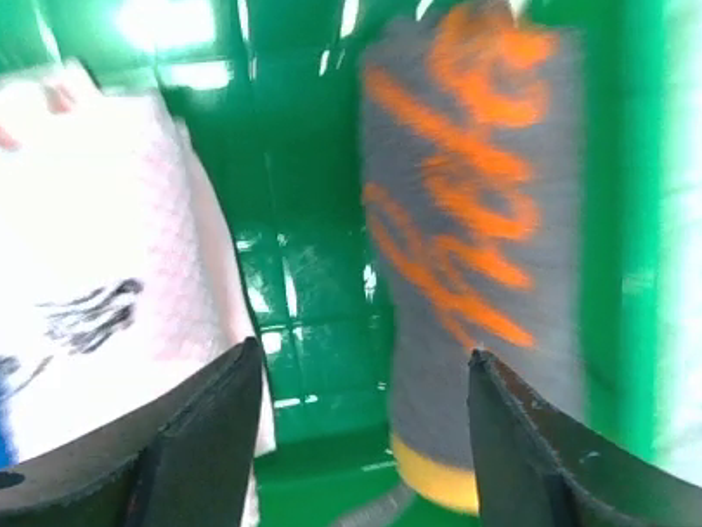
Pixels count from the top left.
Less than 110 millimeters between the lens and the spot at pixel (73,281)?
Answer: Nope.
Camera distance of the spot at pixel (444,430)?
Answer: Approx. 188 millimeters.
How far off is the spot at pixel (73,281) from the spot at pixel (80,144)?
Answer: Approx. 31 millimeters.
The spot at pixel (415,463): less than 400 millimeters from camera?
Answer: Yep.
